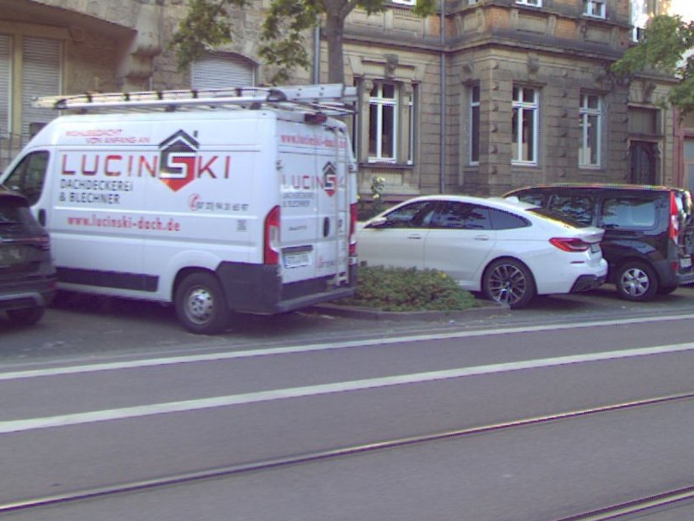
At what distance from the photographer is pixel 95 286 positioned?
997 cm

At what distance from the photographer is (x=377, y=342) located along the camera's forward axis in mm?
8834

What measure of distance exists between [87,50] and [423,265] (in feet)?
29.2

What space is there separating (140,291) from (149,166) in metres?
1.40

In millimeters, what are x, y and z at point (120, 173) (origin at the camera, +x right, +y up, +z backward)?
(-2632, 966, -9654)

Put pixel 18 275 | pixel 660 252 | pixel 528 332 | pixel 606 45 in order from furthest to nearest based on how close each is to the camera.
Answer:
pixel 606 45 > pixel 660 252 > pixel 528 332 > pixel 18 275

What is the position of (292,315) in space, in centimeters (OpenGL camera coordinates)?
(-67, -63, -1035)

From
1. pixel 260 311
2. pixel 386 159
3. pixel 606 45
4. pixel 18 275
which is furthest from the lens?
pixel 606 45

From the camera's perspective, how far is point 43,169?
10.2 meters

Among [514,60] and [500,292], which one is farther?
[514,60]

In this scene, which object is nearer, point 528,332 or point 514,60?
point 528,332

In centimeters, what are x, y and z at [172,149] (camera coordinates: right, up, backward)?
(-197, 120, -936)

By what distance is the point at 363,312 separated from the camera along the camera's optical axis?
420 inches

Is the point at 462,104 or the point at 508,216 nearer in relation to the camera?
the point at 508,216

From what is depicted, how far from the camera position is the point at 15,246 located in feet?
28.9

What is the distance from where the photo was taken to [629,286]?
13.8 metres

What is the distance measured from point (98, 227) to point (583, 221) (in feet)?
22.8

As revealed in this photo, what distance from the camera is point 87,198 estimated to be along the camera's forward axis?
32.5ft

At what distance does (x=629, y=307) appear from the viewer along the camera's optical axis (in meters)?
12.3

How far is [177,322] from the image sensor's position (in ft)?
31.5

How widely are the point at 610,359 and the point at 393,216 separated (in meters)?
5.72

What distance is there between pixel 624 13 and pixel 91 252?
20.6 metres

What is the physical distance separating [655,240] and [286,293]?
6.87 m
